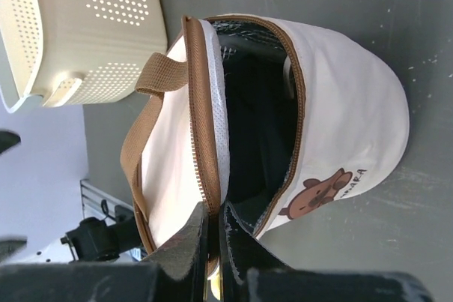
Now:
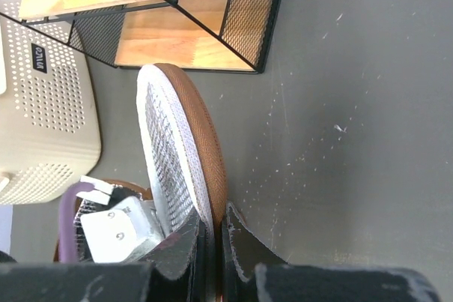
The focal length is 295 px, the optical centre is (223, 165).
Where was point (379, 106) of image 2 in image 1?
out of view
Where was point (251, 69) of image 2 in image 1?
out of view
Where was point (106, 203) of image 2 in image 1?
hidden
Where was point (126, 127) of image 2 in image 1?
[194, 16]
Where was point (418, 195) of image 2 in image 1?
out of view
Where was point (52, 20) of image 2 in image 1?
out of view
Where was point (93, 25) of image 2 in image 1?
out of view
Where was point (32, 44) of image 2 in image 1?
out of view
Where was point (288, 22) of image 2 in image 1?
out of view
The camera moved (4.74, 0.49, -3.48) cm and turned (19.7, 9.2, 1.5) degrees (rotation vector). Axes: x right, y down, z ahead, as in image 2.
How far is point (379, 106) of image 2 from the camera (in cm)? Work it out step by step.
Match in image 1: out of view, so can't triangulate
Depth by eye ~ 28.8 cm
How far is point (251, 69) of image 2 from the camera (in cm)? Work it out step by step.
Match in image 1: out of view, so can't triangulate
Depth by eye ~ 35.9 cm
